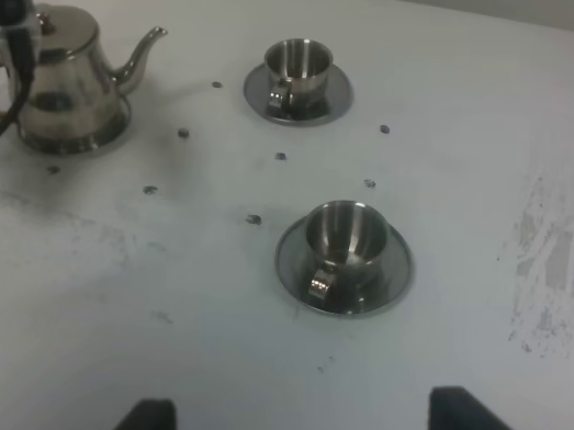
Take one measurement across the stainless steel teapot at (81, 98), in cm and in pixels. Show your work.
True size ≈ 10.1 cm
Endpoints: (69, 152), (98, 32)
Size in the image = √((98 − 69)² + (152 − 32)²) = 123 px
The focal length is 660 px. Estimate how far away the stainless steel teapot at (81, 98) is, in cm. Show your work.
Distance = focal length × true size / size in the image = 660 × 10.1 / 123 = 54.2 cm
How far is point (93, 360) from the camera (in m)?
0.420
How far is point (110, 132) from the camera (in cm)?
54.8
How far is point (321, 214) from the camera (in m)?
0.451
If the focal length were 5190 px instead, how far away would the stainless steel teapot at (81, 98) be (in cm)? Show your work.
Distance = focal length × true size / size in the image = 5190 × 10.1 / 123 = 426.2 cm
